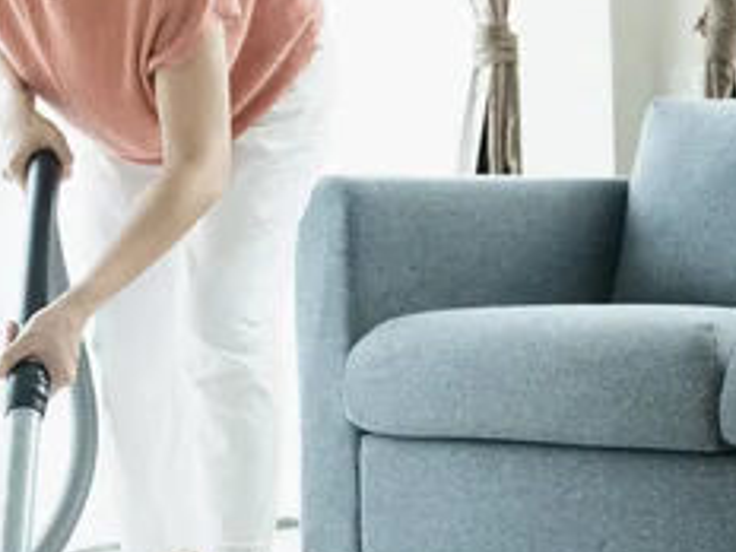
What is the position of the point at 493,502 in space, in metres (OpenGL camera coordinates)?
(0.17, -0.30, -2.64)

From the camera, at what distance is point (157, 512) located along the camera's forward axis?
2475mm

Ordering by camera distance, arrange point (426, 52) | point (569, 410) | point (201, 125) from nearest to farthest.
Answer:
point (201, 125) → point (569, 410) → point (426, 52)

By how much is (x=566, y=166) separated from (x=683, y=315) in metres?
1.74

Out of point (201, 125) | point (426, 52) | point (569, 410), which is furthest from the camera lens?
point (426, 52)

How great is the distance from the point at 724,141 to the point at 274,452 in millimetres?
1163

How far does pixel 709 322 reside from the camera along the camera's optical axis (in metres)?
2.44

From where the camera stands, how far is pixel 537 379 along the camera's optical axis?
8.36 feet

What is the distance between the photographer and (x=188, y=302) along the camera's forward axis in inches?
91.6

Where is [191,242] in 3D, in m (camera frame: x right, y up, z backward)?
(-0.21, 0.04, -2.31)

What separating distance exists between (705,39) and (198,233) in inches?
77.3

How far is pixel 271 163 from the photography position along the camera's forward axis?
2321mm

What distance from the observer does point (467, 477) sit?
8.80ft

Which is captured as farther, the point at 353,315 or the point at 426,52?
the point at 426,52

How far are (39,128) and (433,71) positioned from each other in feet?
6.86

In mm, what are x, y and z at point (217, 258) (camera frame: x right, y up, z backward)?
(-177, 21, -2299)

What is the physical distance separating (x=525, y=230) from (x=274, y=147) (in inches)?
34.9

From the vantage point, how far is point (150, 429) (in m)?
2.46

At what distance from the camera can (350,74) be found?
4.06 meters

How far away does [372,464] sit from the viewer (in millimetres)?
2840

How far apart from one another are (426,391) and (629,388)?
0.37m

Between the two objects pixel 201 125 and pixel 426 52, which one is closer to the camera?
pixel 201 125
